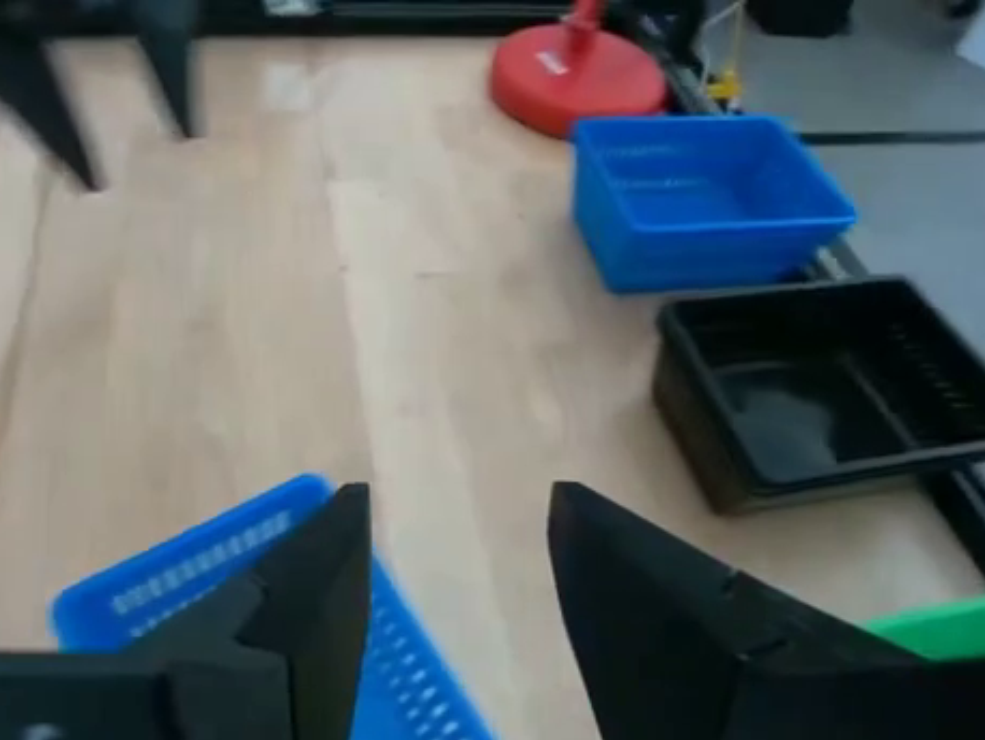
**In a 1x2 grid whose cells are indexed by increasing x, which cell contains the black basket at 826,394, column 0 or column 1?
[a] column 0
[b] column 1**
[b] column 1

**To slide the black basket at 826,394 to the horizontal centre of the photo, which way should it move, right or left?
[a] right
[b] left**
[b] left

